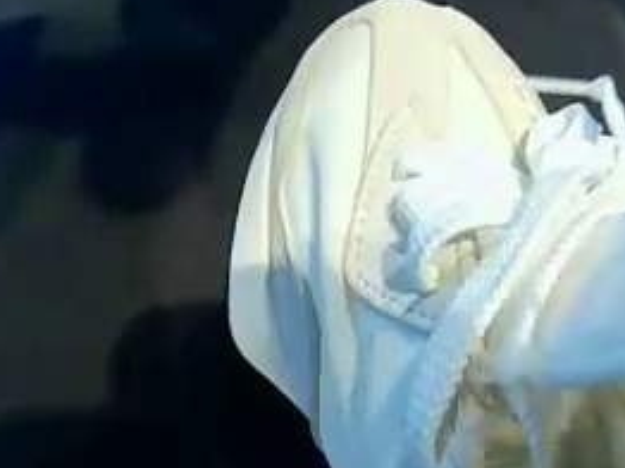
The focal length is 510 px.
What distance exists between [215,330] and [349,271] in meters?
0.112

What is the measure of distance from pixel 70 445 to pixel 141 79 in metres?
0.167

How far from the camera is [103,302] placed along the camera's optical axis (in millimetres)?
199

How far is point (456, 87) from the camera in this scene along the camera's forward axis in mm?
125

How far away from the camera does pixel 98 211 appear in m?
0.211

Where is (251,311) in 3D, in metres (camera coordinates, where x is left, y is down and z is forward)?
(0.017, 0.021, 0.137)

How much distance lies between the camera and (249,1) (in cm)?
25.1

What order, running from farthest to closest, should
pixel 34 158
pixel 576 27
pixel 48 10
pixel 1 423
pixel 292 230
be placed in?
pixel 576 27
pixel 48 10
pixel 34 158
pixel 1 423
pixel 292 230

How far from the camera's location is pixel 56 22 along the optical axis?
24.2 cm

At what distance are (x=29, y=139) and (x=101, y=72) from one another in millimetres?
47

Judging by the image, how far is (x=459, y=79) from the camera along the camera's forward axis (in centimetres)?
12.7

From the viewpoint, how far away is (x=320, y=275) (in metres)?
0.108

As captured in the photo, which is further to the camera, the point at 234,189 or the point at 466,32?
the point at 234,189

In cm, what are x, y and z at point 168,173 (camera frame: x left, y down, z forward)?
(6.4, -2.9, 21.8)

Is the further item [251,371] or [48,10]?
[48,10]

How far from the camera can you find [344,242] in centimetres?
10.6

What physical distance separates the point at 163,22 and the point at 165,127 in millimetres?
67
